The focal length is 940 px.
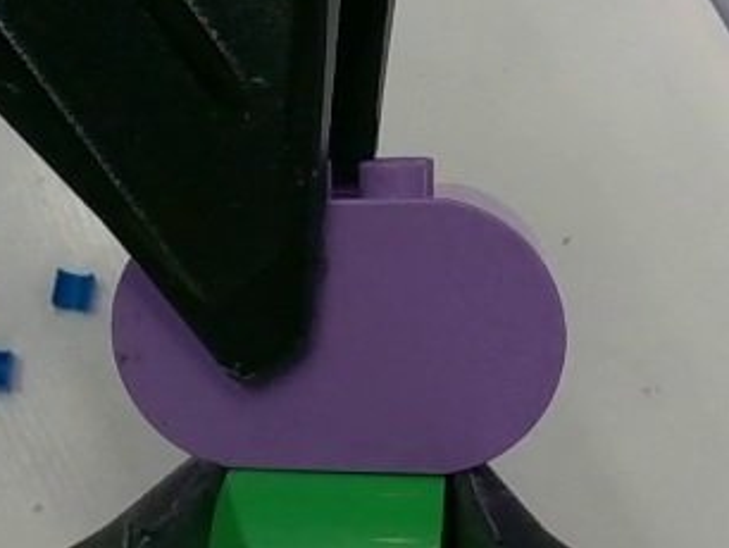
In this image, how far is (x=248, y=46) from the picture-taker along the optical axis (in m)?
0.115

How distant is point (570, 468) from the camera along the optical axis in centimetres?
42.3

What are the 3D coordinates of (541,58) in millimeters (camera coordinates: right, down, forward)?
(90, -109, 485)

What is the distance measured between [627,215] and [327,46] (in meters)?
0.374

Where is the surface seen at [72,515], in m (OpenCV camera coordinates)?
(-0.121, 0.100, 0.380)

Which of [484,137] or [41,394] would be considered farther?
[484,137]

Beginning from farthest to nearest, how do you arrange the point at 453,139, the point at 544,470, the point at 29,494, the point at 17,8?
1. the point at 453,139
2. the point at 544,470
3. the point at 29,494
4. the point at 17,8

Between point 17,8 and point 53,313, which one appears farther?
point 53,313

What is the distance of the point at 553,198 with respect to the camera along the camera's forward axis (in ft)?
1.518

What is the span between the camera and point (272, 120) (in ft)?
0.384

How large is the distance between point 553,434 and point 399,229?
32.4cm

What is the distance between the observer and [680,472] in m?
0.432

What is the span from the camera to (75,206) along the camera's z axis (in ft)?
1.375

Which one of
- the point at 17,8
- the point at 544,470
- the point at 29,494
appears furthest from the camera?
the point at 544,470

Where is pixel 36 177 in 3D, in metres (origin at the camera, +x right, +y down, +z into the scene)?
(-0.145, -0.042, 0.420)

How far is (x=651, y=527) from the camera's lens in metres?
0.422

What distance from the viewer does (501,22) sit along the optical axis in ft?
1.598

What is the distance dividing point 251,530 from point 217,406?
0.018 m

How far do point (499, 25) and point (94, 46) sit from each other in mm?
396

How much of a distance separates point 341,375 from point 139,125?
4.2 cm

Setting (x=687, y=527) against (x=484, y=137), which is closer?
(x=687, y=527)

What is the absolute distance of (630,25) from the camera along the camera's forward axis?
19.72 inches
